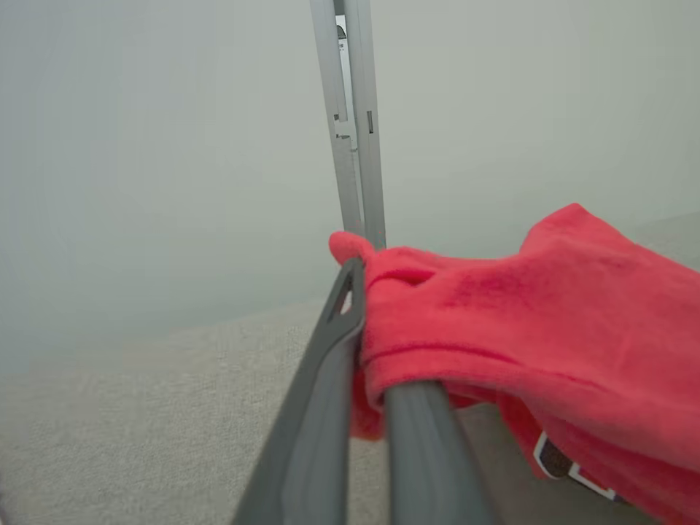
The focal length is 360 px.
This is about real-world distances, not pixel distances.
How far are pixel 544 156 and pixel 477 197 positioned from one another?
0.481 feet

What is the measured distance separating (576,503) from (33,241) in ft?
2.377

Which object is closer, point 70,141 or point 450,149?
point 70,141

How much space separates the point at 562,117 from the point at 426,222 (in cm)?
30.8

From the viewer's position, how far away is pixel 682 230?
0.405 m

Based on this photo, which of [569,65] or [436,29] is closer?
[436,29]

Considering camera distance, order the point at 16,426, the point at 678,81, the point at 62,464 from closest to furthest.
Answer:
1. the point at 62,464
2. the point at 16,426
3. the point at 678,81

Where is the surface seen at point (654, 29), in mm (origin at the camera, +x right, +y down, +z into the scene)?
(537, -411, 581)

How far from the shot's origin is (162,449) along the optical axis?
0.770 ft

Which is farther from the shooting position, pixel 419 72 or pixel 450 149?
pixel 450 149

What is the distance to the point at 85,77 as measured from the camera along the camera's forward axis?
0.460m

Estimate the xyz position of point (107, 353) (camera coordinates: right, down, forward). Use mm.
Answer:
(-235, 88, 345)

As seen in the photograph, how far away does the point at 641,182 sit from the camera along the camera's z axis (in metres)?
0.729

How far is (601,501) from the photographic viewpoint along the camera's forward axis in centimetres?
17.6

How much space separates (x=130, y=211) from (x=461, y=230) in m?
0.579

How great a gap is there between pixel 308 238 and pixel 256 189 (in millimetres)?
123

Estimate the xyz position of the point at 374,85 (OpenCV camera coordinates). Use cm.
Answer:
(3.8, -27.3, 53.8)

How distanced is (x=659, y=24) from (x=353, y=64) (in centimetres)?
55.7

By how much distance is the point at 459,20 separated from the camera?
517 millimetres

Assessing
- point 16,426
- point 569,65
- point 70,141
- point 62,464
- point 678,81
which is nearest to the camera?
point 62,464

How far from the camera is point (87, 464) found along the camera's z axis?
232mm

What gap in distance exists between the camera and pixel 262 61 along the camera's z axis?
0.493m

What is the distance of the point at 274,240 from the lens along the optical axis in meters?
0.624
